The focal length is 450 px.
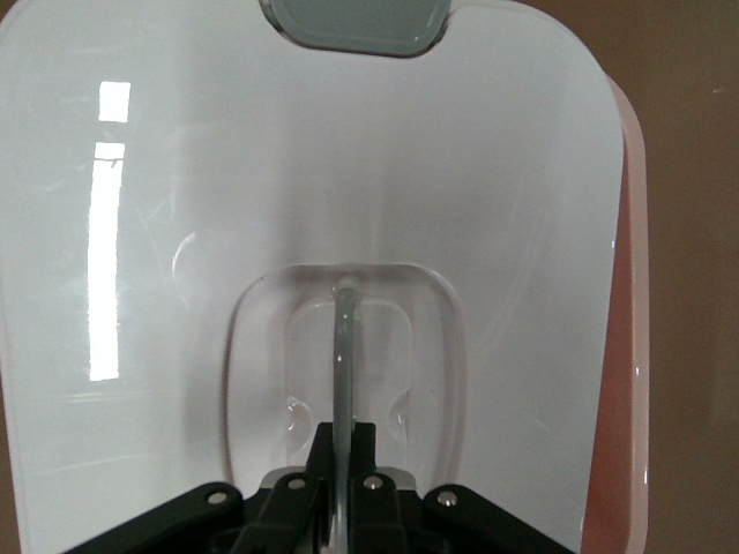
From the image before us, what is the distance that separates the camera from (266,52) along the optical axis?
0.528ft

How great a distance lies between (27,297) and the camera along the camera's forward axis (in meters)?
0.15

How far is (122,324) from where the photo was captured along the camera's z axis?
16.6cm

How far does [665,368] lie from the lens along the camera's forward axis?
419mm

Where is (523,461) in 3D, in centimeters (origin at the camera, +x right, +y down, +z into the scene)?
(6.8, 8.1, 20.0)

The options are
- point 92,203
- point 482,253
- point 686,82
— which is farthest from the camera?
point 686,82

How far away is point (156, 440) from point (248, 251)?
8.1cm

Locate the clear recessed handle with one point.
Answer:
(342, 346)

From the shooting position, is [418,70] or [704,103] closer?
[418,70]

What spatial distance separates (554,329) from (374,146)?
0.363 ft

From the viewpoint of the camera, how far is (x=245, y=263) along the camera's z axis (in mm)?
174

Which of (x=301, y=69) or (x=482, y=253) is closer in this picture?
(x=301, y=69)

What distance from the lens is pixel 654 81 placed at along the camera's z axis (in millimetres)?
419

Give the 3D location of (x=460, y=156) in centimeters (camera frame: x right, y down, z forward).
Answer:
(3.5, -5.1, 18.1)

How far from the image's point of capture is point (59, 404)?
16.0 cm

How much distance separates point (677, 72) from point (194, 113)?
1.514 feet

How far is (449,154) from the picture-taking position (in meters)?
0.18

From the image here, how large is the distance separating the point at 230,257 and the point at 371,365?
7.1 centimetres
